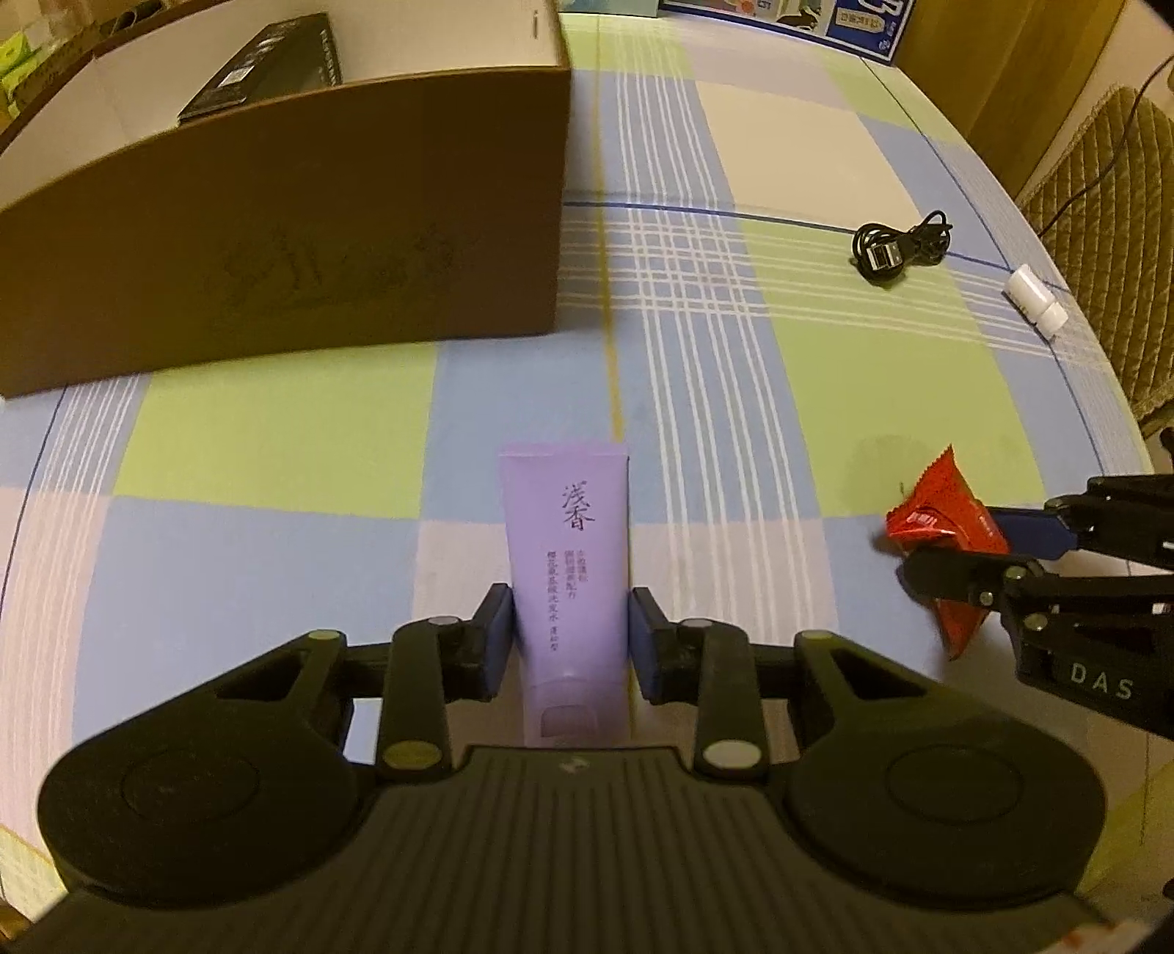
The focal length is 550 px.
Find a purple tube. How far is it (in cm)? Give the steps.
Location: (566, 543)
Edge pixels: (514, 595), (628, 593)
Span in the image = sqrt((628 - 514)^2 + (595 - 593)^2) = 114 px
Actual span: about 2.9 cm
Depth = focal length * actual span / span in the image = 550 * 2.9 / 114 = 14.0 cm
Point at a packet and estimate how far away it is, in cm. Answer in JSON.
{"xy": [942, 521], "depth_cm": 16.1}
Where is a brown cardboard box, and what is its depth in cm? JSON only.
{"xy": [293, 219], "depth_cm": 14.8}
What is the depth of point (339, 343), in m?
0.211
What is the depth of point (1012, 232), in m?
0.305
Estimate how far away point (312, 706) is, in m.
0.066
